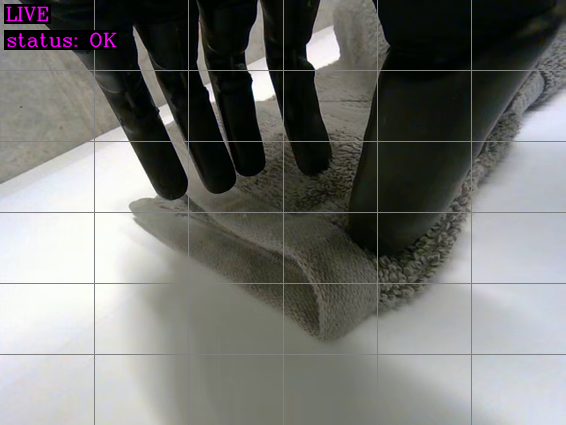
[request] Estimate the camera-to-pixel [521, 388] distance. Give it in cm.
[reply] 10.0 cm
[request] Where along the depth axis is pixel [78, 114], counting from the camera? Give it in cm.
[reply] 58.5 cm
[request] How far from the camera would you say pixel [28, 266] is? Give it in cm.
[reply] 21.0 cm
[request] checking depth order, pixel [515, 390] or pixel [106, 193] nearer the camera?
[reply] Pixel [515, 390]
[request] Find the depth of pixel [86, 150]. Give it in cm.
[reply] 51.5 cm
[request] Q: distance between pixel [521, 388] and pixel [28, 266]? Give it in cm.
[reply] 25.1 cm
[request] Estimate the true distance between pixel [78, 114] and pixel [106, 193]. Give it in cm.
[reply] 39.4 cm
